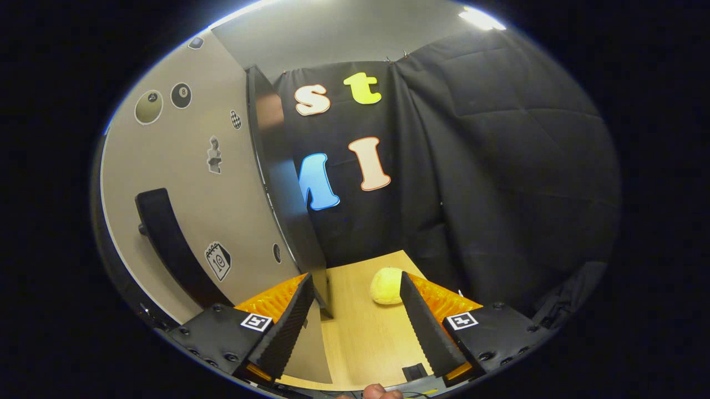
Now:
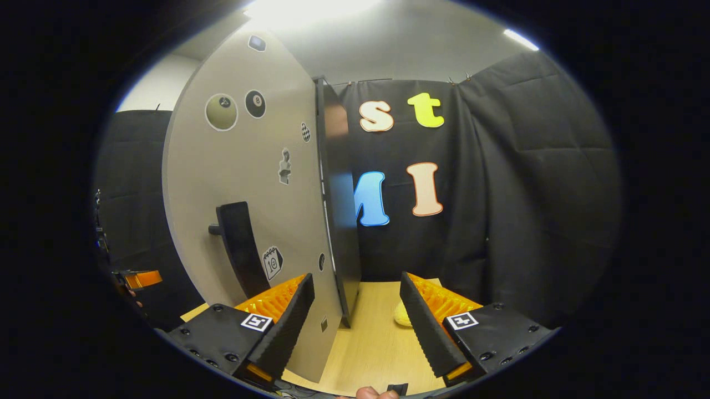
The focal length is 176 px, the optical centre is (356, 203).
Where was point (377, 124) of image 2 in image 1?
[313, 107]
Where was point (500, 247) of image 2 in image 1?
[458, 210]
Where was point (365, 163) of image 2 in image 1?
[305, 146]
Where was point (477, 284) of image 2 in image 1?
[444, 249]
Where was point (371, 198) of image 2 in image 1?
[317, 181]
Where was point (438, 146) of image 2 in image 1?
[378, 121]
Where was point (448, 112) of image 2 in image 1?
[385, 88]
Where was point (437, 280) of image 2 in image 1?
[404, 254]
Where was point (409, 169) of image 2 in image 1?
[351, 146]
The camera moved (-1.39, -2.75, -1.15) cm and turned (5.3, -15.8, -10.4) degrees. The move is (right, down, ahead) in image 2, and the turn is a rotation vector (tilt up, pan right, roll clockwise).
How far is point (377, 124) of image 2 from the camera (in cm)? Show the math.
In image 1: (313, 107)
Lens distortion: too large to triangulate
Depth ≈ 90.0 cm
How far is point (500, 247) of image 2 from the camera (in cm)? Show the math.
In image 1: (458, 210)
Lens distortion: too large to triangulate
Depth ≈ 58.1 cm
